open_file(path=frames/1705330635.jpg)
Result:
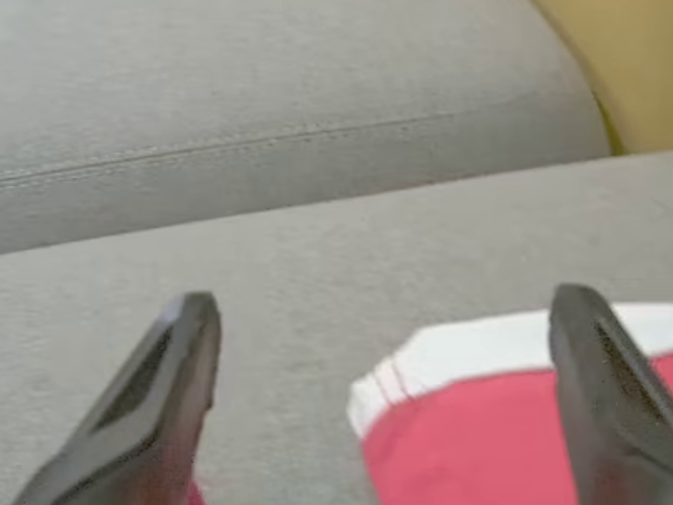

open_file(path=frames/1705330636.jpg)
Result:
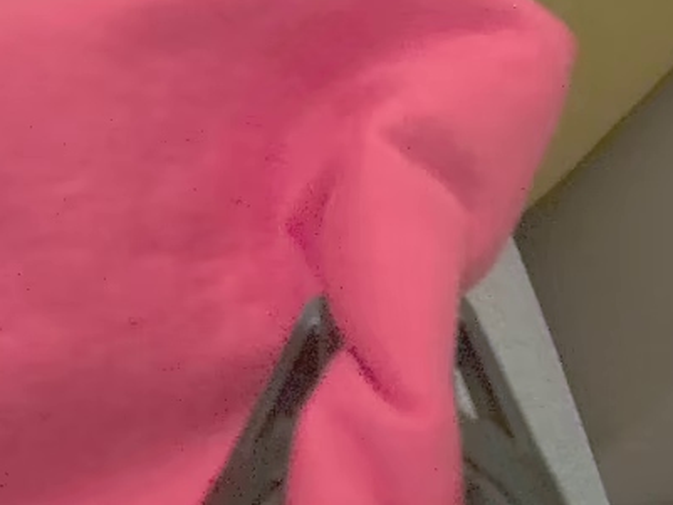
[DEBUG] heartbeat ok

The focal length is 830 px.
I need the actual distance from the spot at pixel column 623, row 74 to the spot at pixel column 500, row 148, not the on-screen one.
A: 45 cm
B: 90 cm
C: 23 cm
A

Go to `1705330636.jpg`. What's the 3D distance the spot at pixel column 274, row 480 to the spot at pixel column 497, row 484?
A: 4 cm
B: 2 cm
B

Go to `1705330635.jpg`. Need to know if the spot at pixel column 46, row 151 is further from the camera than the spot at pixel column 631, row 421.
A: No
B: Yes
B

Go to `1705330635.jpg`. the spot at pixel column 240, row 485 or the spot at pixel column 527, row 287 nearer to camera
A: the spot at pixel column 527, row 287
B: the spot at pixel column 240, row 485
B

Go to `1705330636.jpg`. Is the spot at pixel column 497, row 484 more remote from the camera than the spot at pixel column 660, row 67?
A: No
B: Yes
A

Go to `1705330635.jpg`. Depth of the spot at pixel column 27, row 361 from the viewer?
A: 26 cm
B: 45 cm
A

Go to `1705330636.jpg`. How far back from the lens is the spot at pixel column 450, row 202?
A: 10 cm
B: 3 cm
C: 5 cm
A

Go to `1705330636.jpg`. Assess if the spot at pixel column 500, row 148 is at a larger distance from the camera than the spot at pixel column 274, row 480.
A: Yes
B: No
A

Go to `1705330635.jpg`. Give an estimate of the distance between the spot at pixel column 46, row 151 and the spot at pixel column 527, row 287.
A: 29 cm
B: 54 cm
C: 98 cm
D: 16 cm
A

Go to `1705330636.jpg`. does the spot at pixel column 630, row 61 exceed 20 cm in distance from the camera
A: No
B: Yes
B

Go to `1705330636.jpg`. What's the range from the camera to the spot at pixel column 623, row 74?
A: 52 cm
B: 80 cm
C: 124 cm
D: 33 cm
A

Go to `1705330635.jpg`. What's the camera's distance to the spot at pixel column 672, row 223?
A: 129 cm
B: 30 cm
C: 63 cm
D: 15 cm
B

